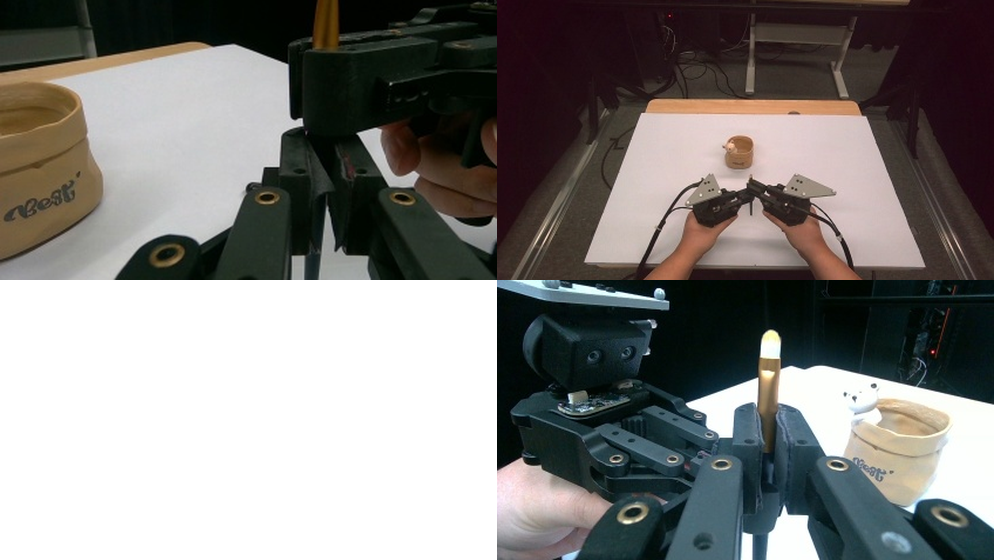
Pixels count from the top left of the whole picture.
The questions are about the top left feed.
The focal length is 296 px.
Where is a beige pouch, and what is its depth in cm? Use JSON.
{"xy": [41, 173], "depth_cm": 15.8}
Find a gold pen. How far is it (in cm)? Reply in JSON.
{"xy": [326, 13], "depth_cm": 8.7}
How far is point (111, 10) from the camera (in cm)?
182.6
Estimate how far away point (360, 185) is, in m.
0.066
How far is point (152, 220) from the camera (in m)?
0.207
